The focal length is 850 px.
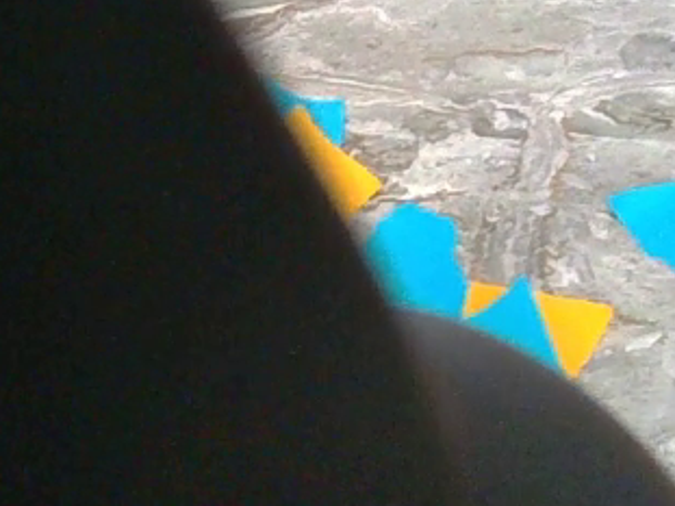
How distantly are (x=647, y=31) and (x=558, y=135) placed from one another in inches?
2.89

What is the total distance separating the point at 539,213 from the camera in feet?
1.18

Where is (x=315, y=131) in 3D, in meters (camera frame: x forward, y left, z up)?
(0.392, 0.010, 0.057)

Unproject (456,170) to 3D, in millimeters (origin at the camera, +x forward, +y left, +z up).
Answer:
(379, -53, 37)

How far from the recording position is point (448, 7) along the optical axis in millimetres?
428

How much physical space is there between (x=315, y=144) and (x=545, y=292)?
0.413ft

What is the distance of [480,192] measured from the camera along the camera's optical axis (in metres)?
0.37

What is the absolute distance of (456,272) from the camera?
1.162 ft

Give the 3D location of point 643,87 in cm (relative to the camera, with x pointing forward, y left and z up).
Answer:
(38.1, -13.9, 7.5)

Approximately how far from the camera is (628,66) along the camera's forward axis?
15.30 inches

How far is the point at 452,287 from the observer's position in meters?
0.35

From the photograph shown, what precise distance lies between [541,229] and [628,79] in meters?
0.09

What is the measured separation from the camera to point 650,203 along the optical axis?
35.2cm

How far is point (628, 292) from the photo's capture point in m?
0.34

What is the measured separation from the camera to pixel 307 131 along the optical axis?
0.40 metres
